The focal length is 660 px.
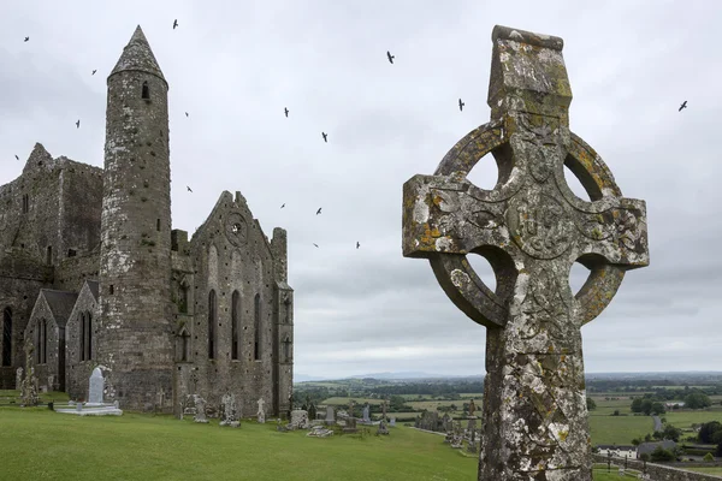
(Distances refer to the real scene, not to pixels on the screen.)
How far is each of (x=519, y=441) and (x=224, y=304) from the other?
35.1 m

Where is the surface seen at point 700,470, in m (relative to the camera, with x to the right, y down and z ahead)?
(19.01, 12.89, 37.06)

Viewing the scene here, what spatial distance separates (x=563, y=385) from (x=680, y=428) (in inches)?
2823

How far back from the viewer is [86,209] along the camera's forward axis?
47.3 meters

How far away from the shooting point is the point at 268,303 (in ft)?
139

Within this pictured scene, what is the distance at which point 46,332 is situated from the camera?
37938 mm

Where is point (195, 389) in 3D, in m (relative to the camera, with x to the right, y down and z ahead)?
(-9.00, 8.08, 36.03)

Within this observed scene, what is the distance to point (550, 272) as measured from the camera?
18.0ft

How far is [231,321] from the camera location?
130ft

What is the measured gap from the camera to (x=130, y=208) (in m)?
31.7

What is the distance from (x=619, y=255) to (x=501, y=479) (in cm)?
224

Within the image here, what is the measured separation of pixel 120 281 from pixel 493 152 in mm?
28465

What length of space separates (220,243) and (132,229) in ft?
27.4

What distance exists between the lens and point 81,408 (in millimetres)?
25734

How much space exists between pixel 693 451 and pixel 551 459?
5381cm

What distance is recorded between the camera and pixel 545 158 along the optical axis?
5.69m

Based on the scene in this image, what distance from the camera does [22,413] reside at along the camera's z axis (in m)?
24.0

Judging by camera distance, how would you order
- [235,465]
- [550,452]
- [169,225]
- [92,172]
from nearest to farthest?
1. [550,452]
2. [235,465]
3. [169,225]
4. [92,172]

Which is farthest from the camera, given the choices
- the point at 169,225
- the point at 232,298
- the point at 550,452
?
the point at 232,298

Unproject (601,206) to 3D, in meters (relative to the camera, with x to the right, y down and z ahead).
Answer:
(2.14, -0.31, 5.91)

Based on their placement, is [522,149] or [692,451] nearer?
[522,149]

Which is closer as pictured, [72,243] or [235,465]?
[235,465]

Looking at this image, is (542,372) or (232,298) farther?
(232,298)
